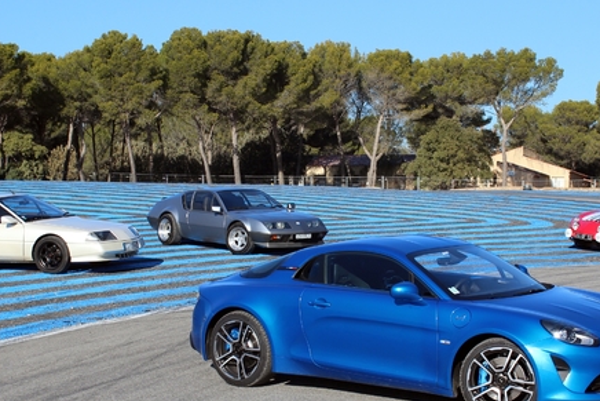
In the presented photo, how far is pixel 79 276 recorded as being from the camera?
578 inches

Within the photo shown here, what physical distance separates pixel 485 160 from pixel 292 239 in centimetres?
5682

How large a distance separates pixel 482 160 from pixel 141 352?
6382 cm

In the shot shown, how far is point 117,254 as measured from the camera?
14.8 meters

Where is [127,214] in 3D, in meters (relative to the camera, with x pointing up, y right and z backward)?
(-0.42, -5.26, -27.54)

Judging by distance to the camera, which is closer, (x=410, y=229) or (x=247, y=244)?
(x=247, y=244)

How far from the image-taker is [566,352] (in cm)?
585

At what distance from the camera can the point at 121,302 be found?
40.1 feet

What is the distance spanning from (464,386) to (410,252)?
120cm

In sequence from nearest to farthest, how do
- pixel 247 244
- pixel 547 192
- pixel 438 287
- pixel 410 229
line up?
pixel 438 287 → pixel 247 244 → pixel 410 229 → pixel 547 192

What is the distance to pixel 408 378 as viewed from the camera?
21.1ft

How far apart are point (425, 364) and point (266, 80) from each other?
5589 centimetres

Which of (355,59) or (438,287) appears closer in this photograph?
(438,287)

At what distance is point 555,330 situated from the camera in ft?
19.6

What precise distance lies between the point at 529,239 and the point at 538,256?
146 inches

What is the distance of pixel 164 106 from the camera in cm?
6407

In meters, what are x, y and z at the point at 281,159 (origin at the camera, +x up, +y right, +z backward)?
(3.40, -1.53, -74.64)

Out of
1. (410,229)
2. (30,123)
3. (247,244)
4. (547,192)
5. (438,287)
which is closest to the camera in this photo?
(438,287)

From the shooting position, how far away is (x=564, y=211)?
106 ft

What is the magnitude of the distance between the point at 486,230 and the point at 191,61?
1543 inches

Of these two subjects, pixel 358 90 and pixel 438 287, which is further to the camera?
pixel 358 90

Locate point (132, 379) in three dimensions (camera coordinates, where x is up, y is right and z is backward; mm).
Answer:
(-1534, -1434, -7684)

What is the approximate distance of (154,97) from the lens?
63.6m
